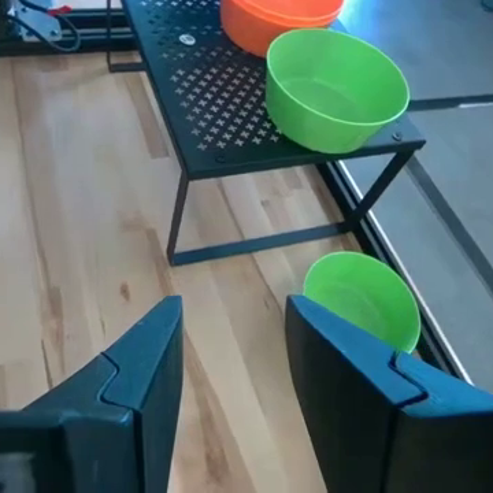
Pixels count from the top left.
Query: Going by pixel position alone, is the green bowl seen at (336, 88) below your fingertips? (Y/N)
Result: N
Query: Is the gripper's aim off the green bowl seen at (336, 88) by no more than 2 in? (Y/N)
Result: N
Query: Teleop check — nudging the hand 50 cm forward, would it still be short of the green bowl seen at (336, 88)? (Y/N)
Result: N
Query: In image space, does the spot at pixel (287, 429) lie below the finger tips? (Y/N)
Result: Y
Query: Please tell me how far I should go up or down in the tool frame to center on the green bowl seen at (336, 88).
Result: up by 1.8 in
